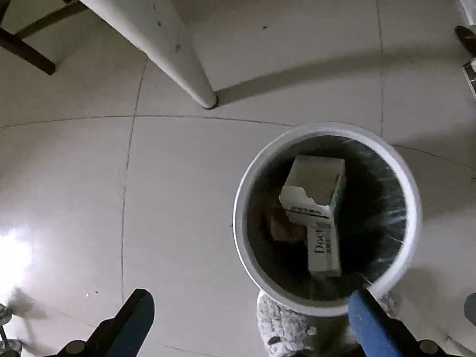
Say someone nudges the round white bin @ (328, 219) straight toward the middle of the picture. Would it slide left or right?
left

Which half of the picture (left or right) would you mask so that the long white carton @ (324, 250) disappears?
right

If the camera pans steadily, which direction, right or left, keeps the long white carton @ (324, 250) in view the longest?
right

